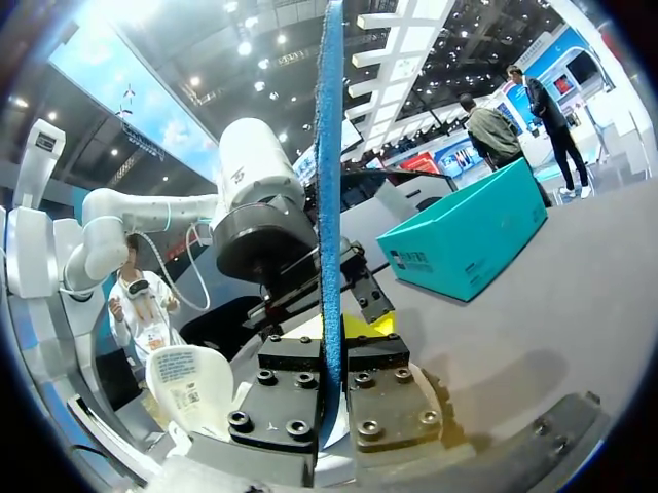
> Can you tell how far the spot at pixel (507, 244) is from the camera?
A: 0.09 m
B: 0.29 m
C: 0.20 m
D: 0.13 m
B
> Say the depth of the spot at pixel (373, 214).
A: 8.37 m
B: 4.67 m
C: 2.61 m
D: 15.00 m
C
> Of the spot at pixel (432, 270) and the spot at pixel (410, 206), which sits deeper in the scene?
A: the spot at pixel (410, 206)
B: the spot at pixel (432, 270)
A
